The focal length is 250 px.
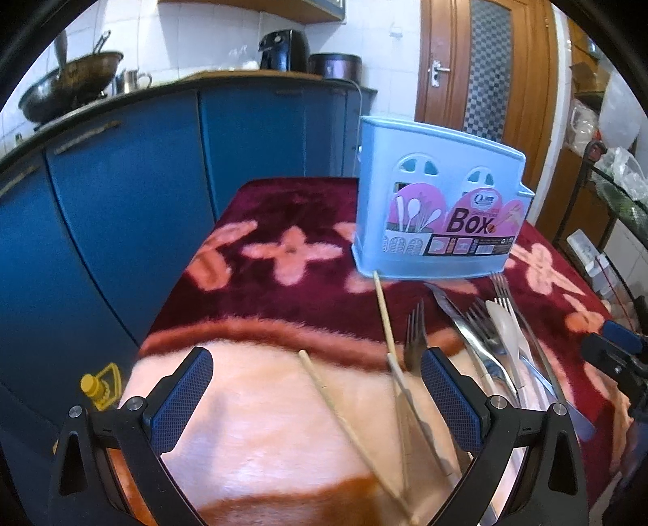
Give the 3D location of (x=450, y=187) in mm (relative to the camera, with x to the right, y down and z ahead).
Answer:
(105, -72, 172)

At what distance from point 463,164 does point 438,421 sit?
0.606ft

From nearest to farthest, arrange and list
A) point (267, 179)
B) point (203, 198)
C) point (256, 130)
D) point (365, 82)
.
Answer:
point (267, 179), point (203, 198), point (256, 130), point (365, 82)

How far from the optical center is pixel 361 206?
224 mm

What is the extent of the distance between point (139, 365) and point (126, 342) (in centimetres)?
51.2

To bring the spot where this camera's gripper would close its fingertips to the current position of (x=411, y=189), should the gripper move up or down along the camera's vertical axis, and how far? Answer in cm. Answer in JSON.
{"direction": "up", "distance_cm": 10.2}

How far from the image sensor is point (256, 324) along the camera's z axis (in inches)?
6.94

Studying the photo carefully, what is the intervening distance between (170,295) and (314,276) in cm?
13.7

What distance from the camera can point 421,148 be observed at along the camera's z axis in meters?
0.155

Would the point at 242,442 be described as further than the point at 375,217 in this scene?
No

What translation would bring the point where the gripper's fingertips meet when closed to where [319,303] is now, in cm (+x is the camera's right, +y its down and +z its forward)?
(0.1, -1.3, 6.9)

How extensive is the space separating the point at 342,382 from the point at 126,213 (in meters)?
0.539

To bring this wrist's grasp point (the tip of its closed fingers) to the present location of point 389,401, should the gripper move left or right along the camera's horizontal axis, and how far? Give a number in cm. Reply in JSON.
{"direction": "right", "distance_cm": 4.3}

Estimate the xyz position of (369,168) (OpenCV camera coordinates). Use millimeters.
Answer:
(41, -86, 185)

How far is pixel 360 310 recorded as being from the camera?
195 millimetres

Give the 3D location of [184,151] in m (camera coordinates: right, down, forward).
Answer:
(-0.320, -0.297, 0.477)

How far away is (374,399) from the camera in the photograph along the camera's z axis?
13.4 centimetres

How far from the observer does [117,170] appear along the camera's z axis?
1.135 feet

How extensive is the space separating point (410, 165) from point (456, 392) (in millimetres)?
157

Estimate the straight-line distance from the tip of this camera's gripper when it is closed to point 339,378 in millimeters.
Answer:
34

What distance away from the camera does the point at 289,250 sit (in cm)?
26.3

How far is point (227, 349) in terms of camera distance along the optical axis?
6.18 inches

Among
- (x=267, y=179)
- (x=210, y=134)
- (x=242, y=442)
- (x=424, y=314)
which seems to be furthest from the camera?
(x=210, y=134)

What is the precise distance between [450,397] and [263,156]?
819mm

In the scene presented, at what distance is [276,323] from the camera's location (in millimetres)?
178

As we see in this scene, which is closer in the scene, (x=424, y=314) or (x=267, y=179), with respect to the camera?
(x=424, y=314)

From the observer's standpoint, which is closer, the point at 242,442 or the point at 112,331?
the point at 242,442
